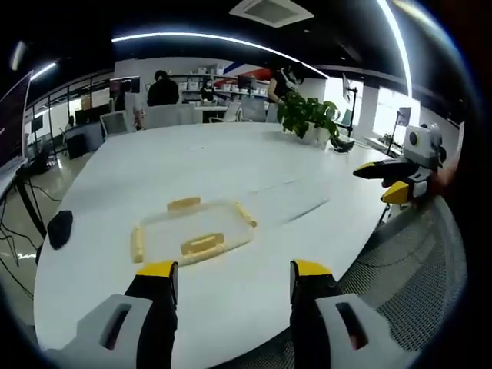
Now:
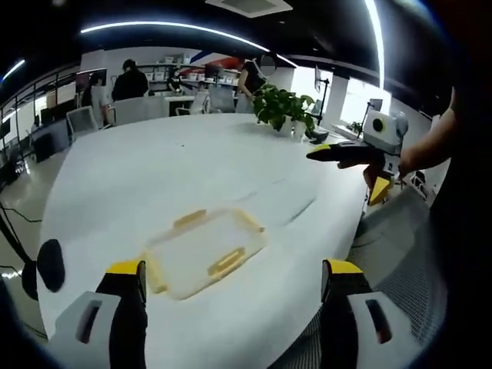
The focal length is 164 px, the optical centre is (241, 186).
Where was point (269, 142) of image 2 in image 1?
[291, 149]
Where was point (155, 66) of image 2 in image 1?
[189, 76]
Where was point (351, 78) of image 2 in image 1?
[381, 88]
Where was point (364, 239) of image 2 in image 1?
[375, 249]
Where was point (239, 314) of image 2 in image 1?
[200, 300]
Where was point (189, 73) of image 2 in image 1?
[223, 84]
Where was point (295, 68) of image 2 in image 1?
[326, 78]
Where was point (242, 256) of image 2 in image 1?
[221, 243]
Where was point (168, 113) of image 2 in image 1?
[201, 121]
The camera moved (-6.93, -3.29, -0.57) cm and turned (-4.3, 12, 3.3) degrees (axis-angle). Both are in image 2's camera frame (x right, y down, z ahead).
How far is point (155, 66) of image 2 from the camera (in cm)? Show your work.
Same point in image 1: (189, 76)
Lens distortion: too large to triangulate
Depth ≈ 359.8 cm
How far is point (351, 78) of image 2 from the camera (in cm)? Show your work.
Same point in image 1: (381, 88)
Lens distortion: too large to triangulate
Depth ≈ 359.0 cm
